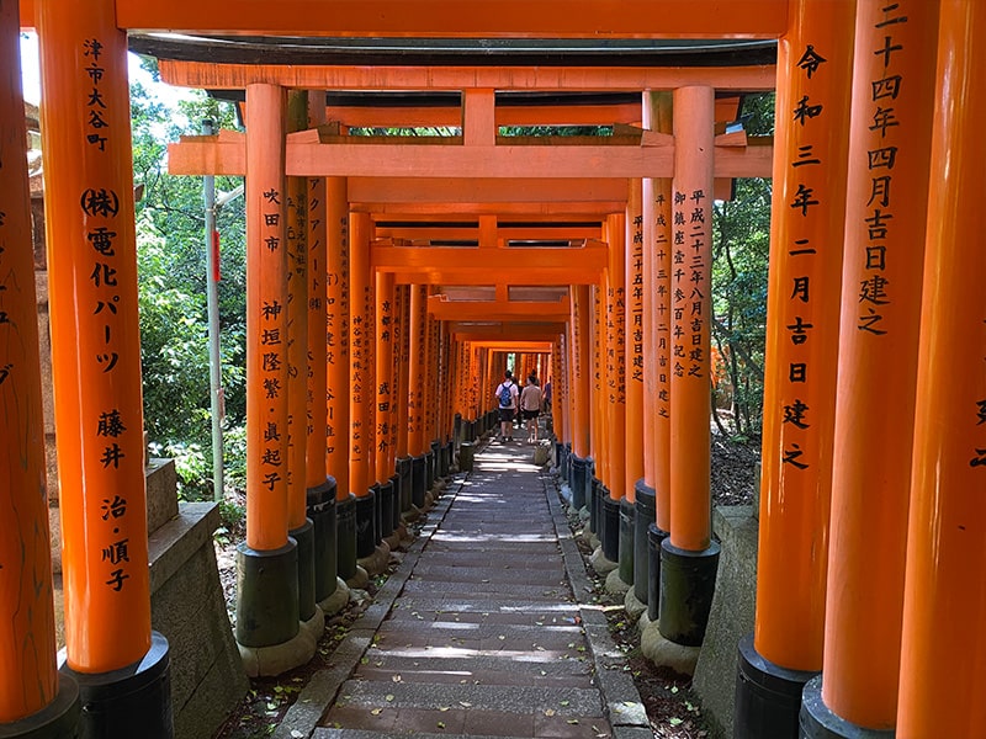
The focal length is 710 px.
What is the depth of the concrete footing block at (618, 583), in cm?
660.5
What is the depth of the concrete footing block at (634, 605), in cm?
567.2
